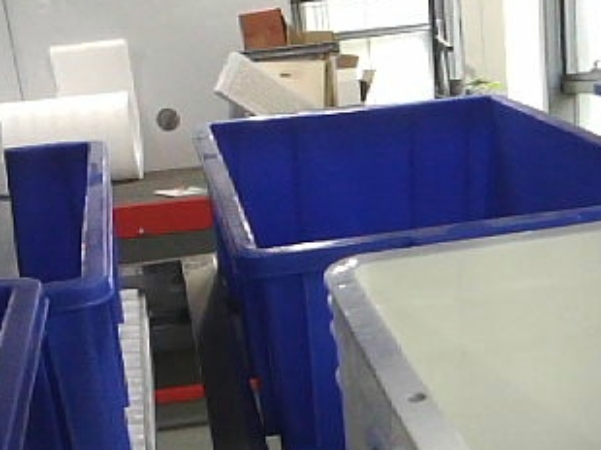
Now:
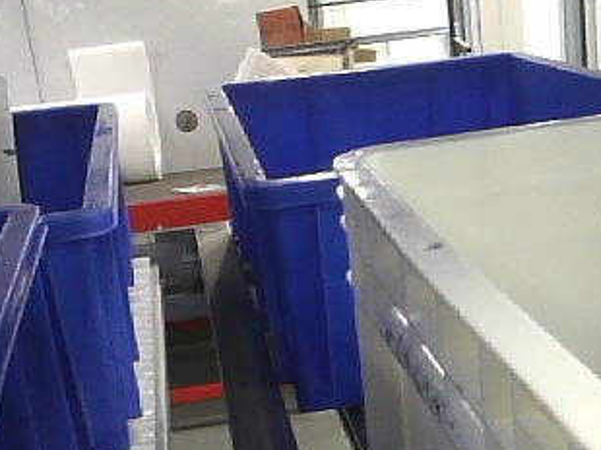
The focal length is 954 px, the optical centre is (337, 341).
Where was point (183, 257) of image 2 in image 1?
[169, 287]
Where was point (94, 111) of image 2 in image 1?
[84, 151]
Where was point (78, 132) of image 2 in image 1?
[69, 171]
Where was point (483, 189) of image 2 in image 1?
[463, 295]
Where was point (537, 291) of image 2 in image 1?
[512, 387]
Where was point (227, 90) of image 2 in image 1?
[215, 131]
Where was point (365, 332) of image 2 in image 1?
[352, 431]
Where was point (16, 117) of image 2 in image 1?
[9, 156]
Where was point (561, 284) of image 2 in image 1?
[533, 380]
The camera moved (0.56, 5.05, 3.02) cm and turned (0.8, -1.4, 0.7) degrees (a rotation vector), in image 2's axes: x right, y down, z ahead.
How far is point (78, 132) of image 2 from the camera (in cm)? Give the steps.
In image 1: (69, 171)
Lens distortion: small
Without the rotation = (69, 171) rotated by (-0.8, 1.4, -0.7) degrees = (93, 189)
Shift in y = 189 - 132 = 57 px
Pixels from centre = 189 - 341 = -152 px
Depth = (focal length · move down - pixels from centre · move ahead) / shift = (954 · 5.05 - (-152) · 3.02) / 57 = (4817.7 - (-459.04)) / 57 = 5276.74 / 57 = 92.6 cm
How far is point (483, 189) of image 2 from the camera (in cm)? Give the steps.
In image 1: (463, 295)
Lens distortion: small
Without the rotation = (463, 295) rotated by (-0.8, 1.4, -0.7) degrees = (486, 307)
Shift in y = 307 - 189 = 118 px
Pixels from centre = 307 - 341 = -34 px
Depth = (focal length · move down - pixels from centre · move ahead) / shift = (954 · 5.05 - (-34) · 3.02) / 118 = (4817.7 - (-102.68)) / 118 = 4920.38 / 118 = 41.7 cm
